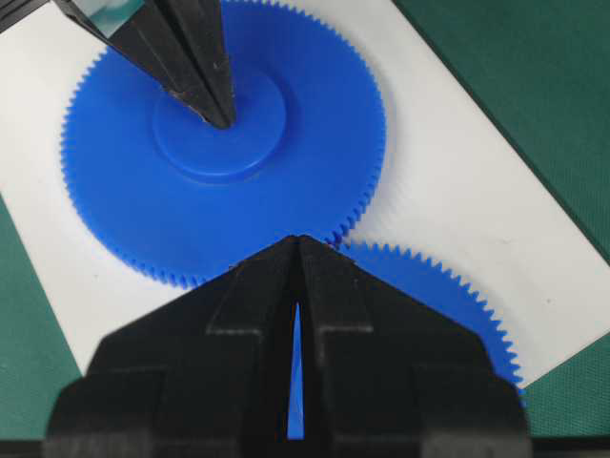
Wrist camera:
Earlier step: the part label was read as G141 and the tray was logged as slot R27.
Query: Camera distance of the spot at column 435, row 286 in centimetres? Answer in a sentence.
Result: It's about 27.2 cm away.
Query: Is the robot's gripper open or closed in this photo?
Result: The gripper looks open, with a wide gap between its fingers.
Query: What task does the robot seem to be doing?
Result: Handling or assembling gears on a board
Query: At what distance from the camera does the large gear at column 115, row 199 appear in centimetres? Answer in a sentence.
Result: It's about 28.5 cm away.
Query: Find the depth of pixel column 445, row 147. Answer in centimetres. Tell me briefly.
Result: Estimated at 30.0 cm.
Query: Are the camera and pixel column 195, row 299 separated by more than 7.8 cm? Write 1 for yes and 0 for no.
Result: 1
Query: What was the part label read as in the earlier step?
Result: The part label was read as G141.
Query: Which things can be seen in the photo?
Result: Blue toothed discs, white board, green surface, dark gripper
